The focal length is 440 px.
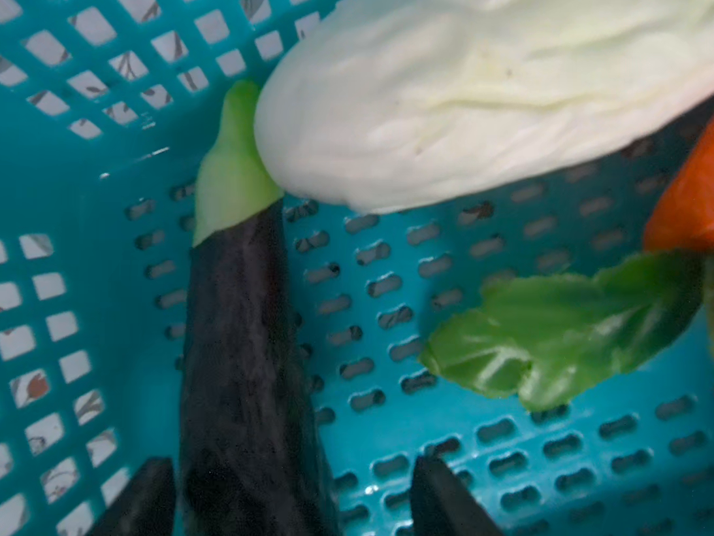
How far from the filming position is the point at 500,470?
0.14m

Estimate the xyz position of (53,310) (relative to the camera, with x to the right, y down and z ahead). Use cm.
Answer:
(-7.9, 1.0, 10.5)

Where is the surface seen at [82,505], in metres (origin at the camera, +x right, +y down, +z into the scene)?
(-0.067, 0.054, 0.102)

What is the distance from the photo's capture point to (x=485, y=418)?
0.13 m

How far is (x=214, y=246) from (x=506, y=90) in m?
0.07

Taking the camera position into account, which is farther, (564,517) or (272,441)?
(564,517)

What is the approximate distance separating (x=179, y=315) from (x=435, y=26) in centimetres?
9.9

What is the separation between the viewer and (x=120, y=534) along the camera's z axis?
6.9 centimetres

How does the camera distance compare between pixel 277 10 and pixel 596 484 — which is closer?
pixel 277 10

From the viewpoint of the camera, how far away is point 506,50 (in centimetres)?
8.3

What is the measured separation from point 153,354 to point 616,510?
0.14 m

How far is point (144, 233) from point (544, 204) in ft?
0.38

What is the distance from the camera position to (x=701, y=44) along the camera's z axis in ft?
0.28

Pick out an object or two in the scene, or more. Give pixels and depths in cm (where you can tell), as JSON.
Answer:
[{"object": "green leaf", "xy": [565, 331]}, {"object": "dark eggplant", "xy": [238, 350], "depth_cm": 9.3}, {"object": "white vegetable", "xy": [584, 25], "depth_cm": 8.3}]

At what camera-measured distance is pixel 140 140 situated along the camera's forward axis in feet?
0.37

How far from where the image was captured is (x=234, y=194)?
99 mm

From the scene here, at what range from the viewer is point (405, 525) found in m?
0.13

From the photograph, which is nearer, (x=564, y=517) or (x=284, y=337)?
(x=284, y=337)
